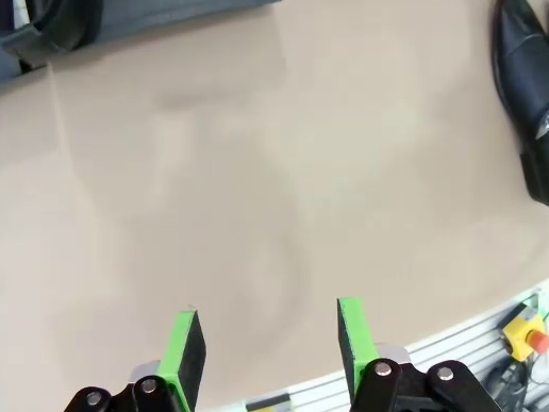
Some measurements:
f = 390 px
So how far is the surface at (119, 279) from the surface at (99, 86) (mm)?
191
Not the pixel distance, the real one: how far is the surface at (243, 53) from the surface at (247, 161) (mm)?
103
distance camera the surface at (503, 262)
I need it in mm.
438
What's the straight distance from the surface at (277, 315) over to the surface at (290, 17) (mm)?
303
what depth is the surface at (247, 161) at
I need it in mm.
364
Is it the case that the surface at (290, 17) lies farther from the camera than the surface at (277, 315)?
Nope.
